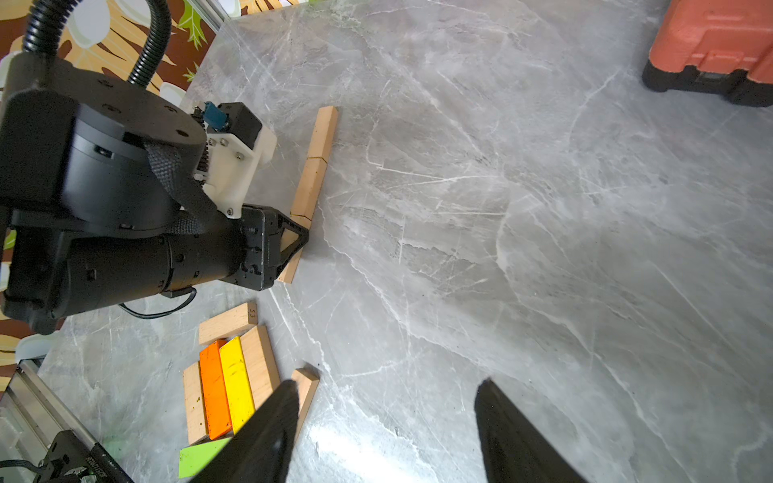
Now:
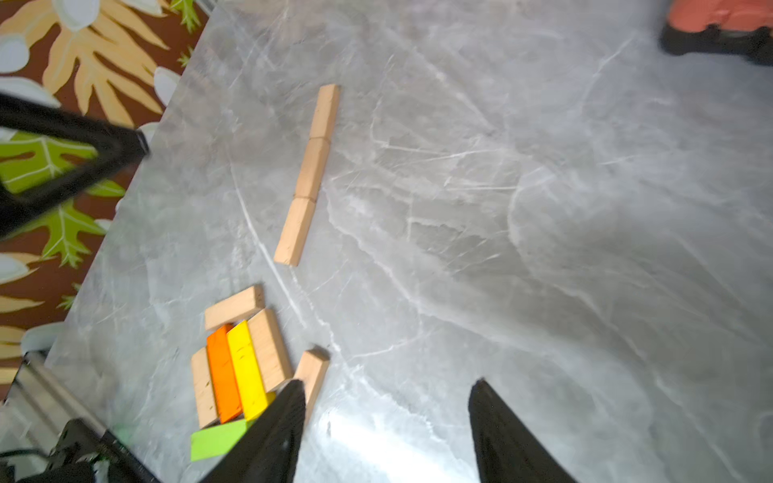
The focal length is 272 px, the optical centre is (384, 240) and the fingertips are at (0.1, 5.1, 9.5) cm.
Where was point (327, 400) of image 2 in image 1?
[316, 419]
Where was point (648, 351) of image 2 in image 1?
[630, 382]
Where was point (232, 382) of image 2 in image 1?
[223, 398]
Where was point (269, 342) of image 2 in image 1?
[261, 359]
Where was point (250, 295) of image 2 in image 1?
[244, 311]
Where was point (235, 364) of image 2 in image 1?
[226, 380]
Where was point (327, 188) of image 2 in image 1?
[323, 207]
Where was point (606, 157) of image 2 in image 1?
[591, 188]
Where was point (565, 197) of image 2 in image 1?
[551, 225]
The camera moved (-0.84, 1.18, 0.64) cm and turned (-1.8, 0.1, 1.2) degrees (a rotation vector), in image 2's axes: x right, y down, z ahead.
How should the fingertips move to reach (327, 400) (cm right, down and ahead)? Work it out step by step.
Match in image 1: (316, 419)
Lens distortion: small
With the camera's turn undone = (316, 419) rotated by (1.8, -0.1, -1.2) degrees = (320, 408)
Shift in y = 408 - 400 = 8 px, too small to triangulate
Depth ≈ 26.2 cm
Right of the camera ≈ -5.5 cm
Down from the camera ≈ 14.4 cm
From the fingertips = (right, down, depth) - fingertips = (-5.5, 14.4, 26.2) - (0.1, 5.1, 9.5) = (-5.6, 9.3, 16.7) cm
If I closed now, would that point be between the fingertips? no
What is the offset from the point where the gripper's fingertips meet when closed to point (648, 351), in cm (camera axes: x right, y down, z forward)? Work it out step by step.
Match in image 1: (630, 382)
Lens distortion: small
With the camera's turn undone = (630, 382) rotated by (1.8, -0.1, -1.2) degrees = (628, 366)
Shift in x = 628 - 648 = -20 px
Pixels from centre = 628 - 384 = 244 px
Depth = (focal length · move right - pixels from centre · move ahead) / shift = (272 · (-0.84) - 244 · 0.64) / (-20) = (-228.48 - 156.16) / (-20) = -384.64 / (-20) = 19.2 cm
Right of the camera ≈ 18.8 cm
Down from the camera ≈ 7.4 cm
From the fingertips = (right, down, depth) - fingertips = (18.8, 7.4, 19.2) - (0.1, 5.1, 9.5) = (18.7, 2.3, 9.7) cm
If I closed now, would that point be between the fingertips? no
